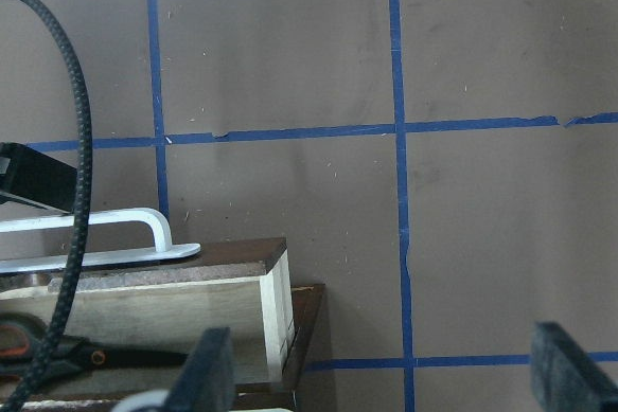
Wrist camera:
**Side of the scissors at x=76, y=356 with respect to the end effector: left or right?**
left

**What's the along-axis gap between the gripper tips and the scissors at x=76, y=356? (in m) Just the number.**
0.196

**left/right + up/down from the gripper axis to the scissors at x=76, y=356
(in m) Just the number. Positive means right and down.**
-0.213, 0.112

